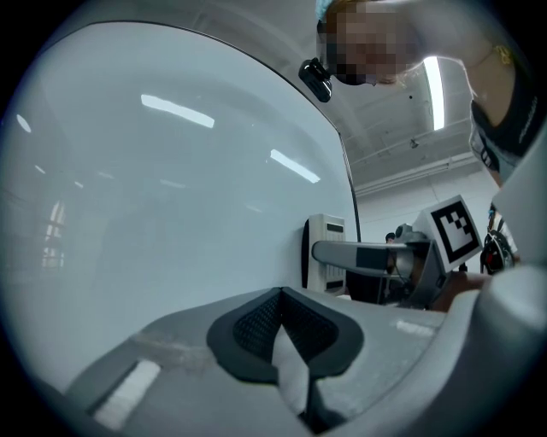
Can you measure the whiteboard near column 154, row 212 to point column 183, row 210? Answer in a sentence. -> The straight-line distance between the whiteboard near column 154, row 212 and point column 183, row 210 is 0.028 m.
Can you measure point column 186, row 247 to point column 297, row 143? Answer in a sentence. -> The straight-line distance between point column 186, row 247 and point column 297, row 143 is 0.267 m.
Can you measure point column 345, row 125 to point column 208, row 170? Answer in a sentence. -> The straight-line distance between point column 345, row 125 and point column 208, row 170 is 2.899 m.
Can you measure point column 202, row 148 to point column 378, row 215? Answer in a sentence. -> The straight-line distance between point column 202, row 148 and point column 378, row 215 is 3.209 m.
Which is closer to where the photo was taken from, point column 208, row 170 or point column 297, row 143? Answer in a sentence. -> Looking at point column 208, row 170 and point column 297, row 143, what sits nearer the lens is point column 208, row 170.
